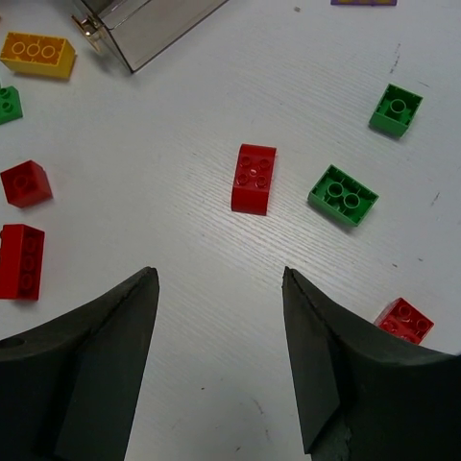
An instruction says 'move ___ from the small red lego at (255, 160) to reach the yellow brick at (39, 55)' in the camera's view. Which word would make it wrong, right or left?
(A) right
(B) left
A

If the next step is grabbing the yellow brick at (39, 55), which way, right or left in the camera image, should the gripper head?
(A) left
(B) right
A

